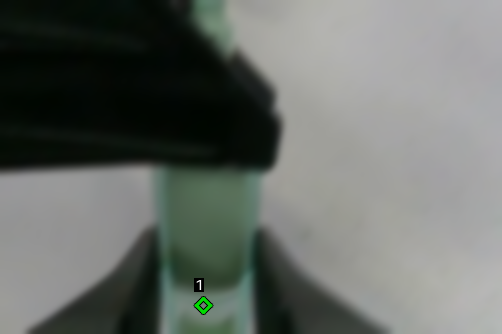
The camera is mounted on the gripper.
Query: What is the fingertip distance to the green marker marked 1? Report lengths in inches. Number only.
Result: 0.8
